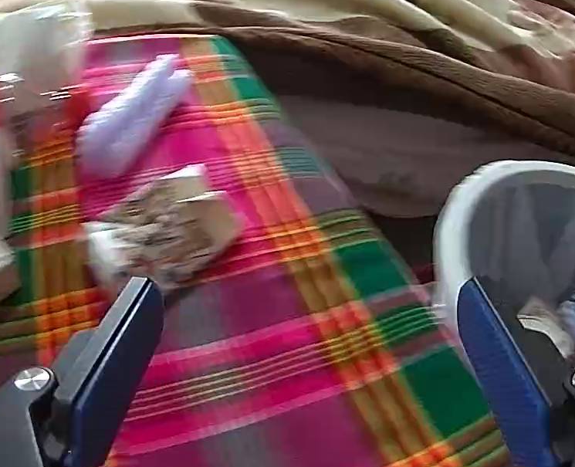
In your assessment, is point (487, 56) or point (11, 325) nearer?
point (11, 325)

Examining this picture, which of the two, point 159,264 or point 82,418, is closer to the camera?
point 82,418

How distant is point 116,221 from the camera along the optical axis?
0.222 metres

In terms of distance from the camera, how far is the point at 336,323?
0.230m

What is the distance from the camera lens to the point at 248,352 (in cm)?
21.4

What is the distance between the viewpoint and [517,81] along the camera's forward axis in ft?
1.919

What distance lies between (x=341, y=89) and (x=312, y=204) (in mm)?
276

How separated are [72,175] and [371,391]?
0.209 metres

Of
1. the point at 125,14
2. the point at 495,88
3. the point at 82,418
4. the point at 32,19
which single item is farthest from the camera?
the point at 495,88

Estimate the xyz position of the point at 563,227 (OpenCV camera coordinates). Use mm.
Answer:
(237, 2, 363)

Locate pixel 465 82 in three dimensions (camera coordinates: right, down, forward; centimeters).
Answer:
(22.5, -18.6, 55.0)

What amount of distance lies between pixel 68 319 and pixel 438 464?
17.8cm

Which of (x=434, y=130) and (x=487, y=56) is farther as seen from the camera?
(x=487, y=56)

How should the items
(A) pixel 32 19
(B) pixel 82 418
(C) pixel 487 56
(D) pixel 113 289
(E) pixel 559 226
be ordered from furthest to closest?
(C) pixel 487 56
(E) pixel 559 226
(A) pixel 32 19
(D) pixel 113 289
(B) pixel 82 418

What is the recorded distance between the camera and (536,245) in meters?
0.380

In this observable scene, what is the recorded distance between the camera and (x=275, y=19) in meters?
0.555

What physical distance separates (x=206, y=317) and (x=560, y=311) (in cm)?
30.2

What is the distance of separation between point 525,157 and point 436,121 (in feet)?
0.580

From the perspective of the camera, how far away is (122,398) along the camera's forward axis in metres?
0.094

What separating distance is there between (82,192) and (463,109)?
0.475m

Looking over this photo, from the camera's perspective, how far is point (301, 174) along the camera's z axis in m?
0.299

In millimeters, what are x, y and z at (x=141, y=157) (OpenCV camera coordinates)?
(-93, -46, 289)

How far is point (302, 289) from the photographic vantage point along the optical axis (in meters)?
0.240
